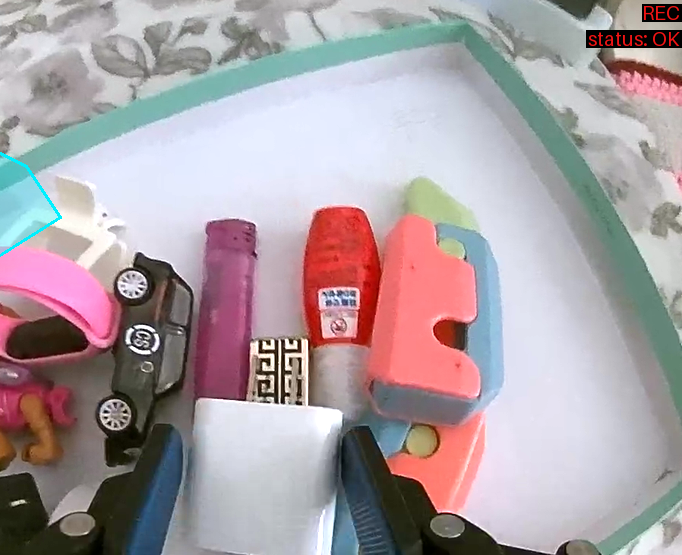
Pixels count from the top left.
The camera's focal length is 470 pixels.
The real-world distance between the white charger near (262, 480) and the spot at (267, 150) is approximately 14.4cm.
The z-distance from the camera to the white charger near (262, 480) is 11.3cm.
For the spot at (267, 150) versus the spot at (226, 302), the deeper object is the spot at (267, 150).
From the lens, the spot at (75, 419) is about 14.7cm away.
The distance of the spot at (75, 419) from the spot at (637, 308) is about 22.7cm.
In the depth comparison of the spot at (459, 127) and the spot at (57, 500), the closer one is the spot at (57, 500).
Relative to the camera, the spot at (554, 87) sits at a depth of 23.7cm.
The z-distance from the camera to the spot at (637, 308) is 16.7cm.
